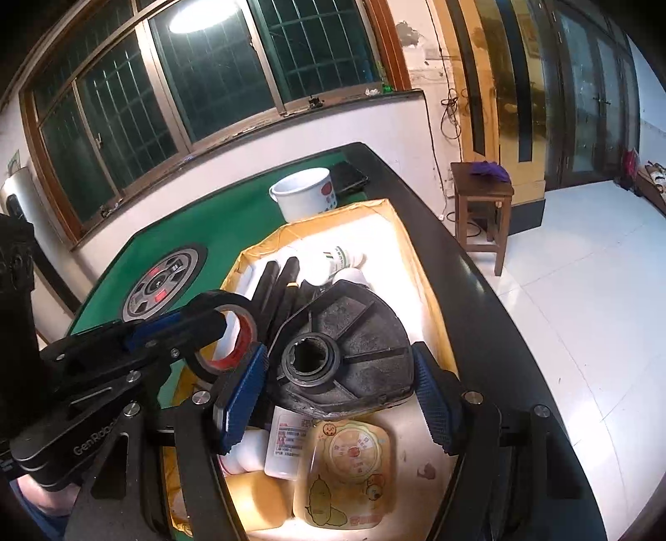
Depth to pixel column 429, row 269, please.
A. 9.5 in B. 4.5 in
A.
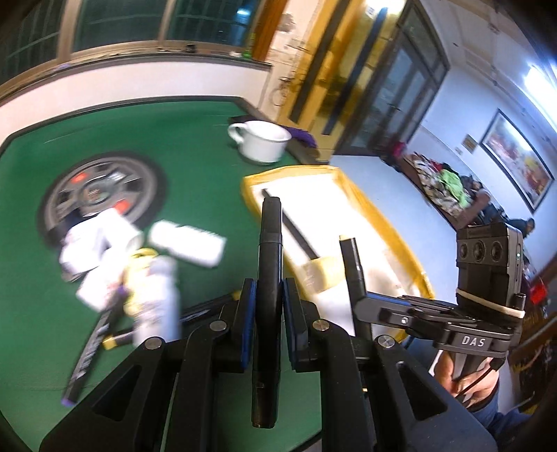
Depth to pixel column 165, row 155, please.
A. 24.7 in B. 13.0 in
B.
